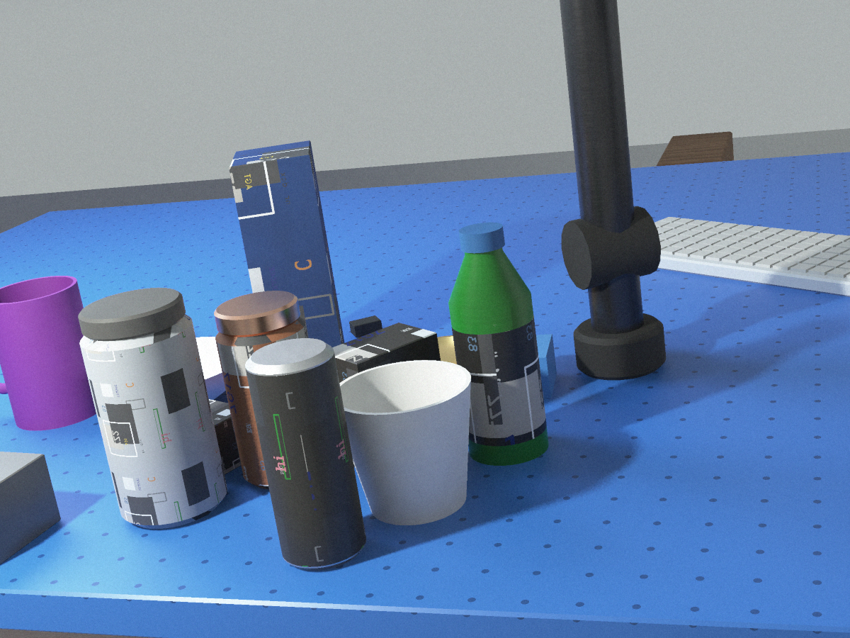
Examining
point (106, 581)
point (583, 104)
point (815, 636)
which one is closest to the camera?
point (815, 636)

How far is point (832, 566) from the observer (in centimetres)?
65.8

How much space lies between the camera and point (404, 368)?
0.817m

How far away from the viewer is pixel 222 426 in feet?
2.887

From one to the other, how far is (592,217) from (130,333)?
0.365 meters

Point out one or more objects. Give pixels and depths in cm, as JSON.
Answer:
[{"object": "can", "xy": [307, 453], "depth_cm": 70.4}, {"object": "bottle", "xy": [497, 351], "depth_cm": 81.0}]

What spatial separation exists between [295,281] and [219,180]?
504.5cm

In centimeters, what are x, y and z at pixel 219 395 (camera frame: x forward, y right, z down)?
(102.5, -17.5, 6.5)

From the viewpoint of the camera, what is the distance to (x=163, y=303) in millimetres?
788

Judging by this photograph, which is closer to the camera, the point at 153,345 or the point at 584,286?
the point at 153,345

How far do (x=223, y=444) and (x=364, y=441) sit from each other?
172mm

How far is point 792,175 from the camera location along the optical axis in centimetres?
152.3

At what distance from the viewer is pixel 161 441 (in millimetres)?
792

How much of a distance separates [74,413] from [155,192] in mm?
4990

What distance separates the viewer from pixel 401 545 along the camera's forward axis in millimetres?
748

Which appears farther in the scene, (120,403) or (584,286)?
(584,286)

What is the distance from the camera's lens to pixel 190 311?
4.314ft

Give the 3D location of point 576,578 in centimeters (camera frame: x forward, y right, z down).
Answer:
(68.3, 8.6, 14.7)
